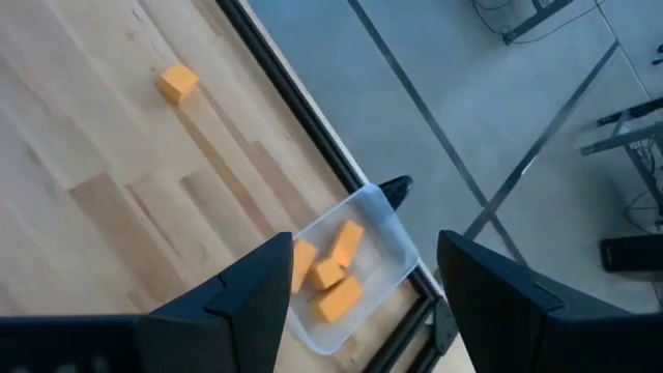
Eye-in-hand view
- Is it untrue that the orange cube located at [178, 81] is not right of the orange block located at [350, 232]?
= no
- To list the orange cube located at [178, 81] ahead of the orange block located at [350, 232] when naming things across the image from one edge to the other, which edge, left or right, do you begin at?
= left
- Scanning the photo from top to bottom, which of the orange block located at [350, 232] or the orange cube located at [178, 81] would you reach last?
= the orange block
